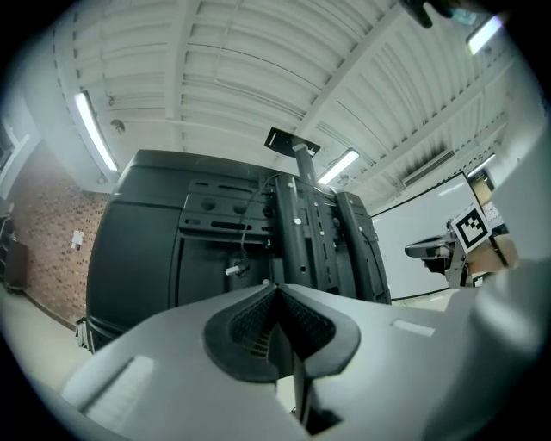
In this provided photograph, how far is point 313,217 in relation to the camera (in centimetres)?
34.3

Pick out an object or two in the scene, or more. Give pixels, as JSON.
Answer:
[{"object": "thin black cable", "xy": [245, 227]}]

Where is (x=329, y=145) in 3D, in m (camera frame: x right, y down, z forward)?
(0.815, -1.121, 1.703)

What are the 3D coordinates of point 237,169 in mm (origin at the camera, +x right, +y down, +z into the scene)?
(-135, -186, 439)

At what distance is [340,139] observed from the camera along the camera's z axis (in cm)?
159.6

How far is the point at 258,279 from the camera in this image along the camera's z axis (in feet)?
0.928

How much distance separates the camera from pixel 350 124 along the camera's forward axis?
1354 millimetres

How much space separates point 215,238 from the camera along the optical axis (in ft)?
0.803

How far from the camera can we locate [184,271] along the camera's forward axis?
0.816 ft

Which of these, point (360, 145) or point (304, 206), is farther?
point (360, 145)

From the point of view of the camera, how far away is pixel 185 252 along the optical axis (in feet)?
0.872

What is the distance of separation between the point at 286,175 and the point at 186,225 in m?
0.243

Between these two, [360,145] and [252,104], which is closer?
[252,104]

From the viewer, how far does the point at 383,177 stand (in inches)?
90.59

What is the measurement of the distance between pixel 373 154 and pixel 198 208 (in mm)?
2694

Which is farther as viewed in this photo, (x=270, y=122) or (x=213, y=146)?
(x=213, y=146)

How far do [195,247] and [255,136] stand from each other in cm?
172.0

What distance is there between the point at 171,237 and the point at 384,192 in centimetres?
413.3
